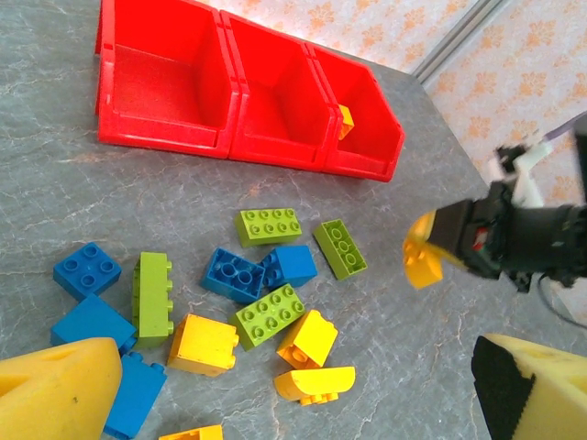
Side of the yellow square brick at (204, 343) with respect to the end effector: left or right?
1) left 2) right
1
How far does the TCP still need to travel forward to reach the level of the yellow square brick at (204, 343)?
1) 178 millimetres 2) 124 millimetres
2
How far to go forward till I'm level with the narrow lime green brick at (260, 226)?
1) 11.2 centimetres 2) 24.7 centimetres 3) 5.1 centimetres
2
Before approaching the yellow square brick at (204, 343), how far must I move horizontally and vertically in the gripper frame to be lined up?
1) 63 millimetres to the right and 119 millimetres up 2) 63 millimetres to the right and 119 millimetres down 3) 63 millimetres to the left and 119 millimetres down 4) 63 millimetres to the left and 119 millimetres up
3
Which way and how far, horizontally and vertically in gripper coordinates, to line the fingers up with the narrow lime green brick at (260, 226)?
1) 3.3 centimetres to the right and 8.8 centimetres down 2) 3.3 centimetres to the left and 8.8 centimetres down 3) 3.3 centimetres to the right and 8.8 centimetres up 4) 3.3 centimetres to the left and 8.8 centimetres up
2
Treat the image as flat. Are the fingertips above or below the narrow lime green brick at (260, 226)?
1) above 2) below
2
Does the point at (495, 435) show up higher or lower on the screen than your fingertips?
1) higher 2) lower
2
